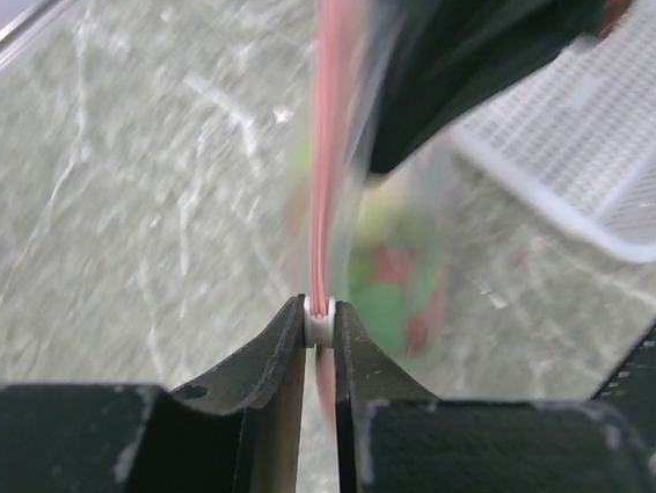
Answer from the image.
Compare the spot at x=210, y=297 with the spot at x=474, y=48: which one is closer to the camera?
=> spot at x=474, y=48
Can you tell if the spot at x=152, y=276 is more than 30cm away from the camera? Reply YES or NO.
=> YES
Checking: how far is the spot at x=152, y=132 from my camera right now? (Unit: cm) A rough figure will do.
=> 51
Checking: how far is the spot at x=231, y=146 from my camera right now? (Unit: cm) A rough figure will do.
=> 50
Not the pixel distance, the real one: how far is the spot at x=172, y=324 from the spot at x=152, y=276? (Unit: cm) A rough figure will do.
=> 5
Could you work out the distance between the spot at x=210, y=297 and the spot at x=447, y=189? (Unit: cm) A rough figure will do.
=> 27
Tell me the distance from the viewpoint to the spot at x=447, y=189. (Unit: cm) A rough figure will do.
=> 46
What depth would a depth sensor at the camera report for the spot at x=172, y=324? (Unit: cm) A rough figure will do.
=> 46
